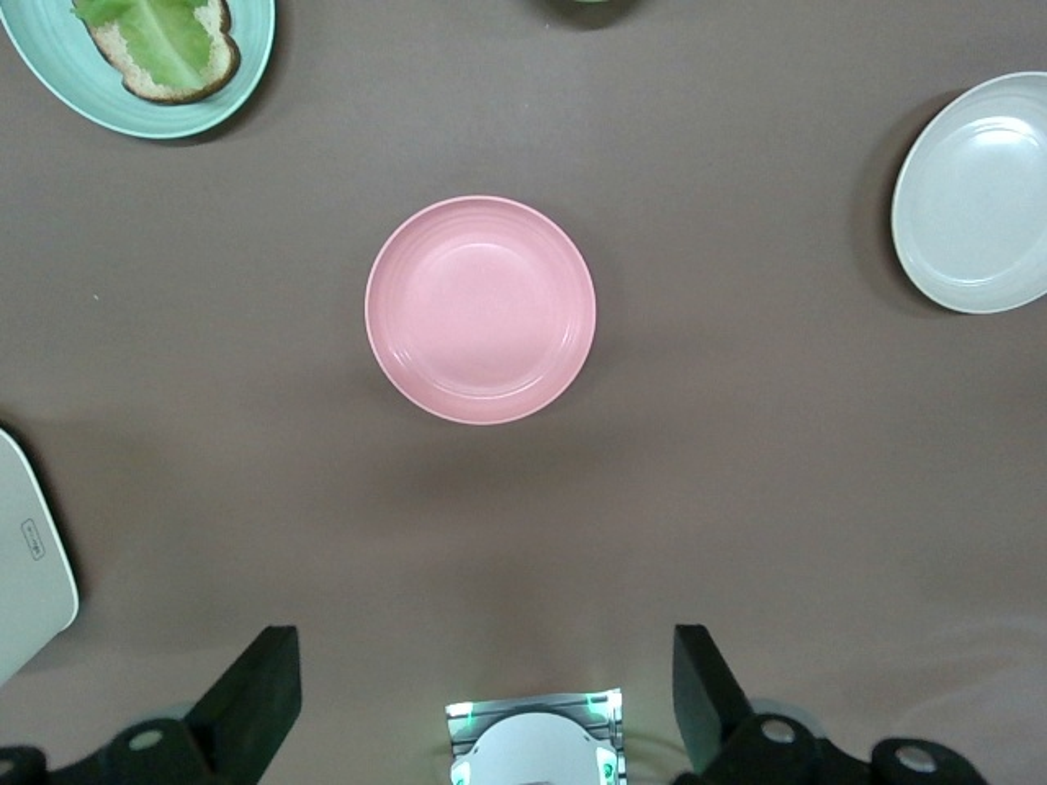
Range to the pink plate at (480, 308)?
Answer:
22.3 inches
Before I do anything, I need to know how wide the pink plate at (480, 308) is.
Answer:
7.8 inches
